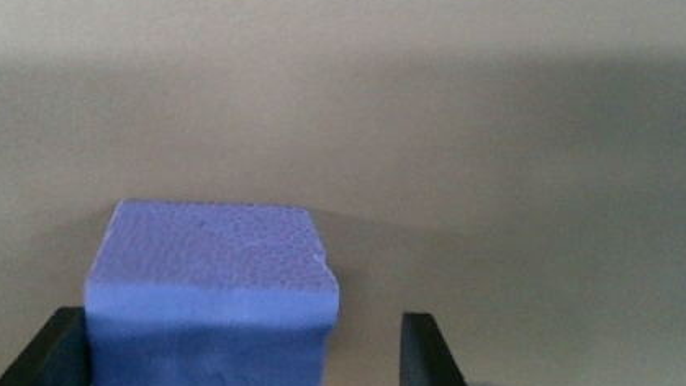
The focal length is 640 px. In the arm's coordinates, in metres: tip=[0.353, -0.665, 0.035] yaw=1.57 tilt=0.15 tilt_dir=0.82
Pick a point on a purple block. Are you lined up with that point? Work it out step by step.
Purple block: pixel (212, 298)
Going straight down, the gripper lands at: (245, 353)
Error right in the image ≈ -0.007 m
Error up in the image ≈ 0.024 m
Image right, in the arm's axes = (cos(yaw), sin(yaw)) = (cos(1.57), sin(1.57)) = (0.001, 1.000)
Image up, in the arm's axes = (-sin(yaw), cos(yaw)) = (-1.000, 0.001)
Move = error right × image right + error up × image up = -0.007 × (0.001, 1.000) + 0.024 × (-1.000, 0.001) = (-0.024, -0.007) m
Target = tip + move = (0.353, -0.665) + (-0.024, -0.007) = (0.329, -0.672) m
Distance to move = √((-0.024)² + (-0.007)²) = 0.025 m
Lined up (within 0.02 m)? 0.025 ≥ 0.02, so no
